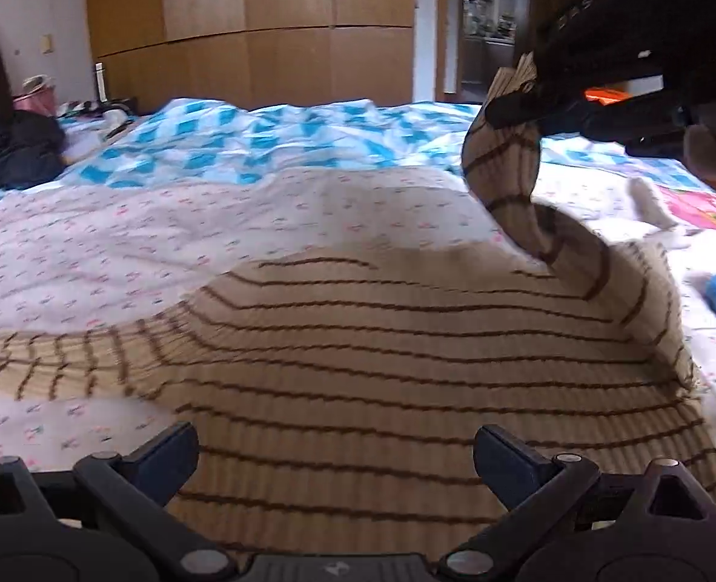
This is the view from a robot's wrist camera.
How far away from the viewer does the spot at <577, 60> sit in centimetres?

15.6

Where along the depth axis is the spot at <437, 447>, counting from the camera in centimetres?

25.4

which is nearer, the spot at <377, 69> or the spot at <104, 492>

spot at <104, 492>

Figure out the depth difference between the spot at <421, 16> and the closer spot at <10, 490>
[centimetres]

226.8

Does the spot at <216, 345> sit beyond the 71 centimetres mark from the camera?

No.

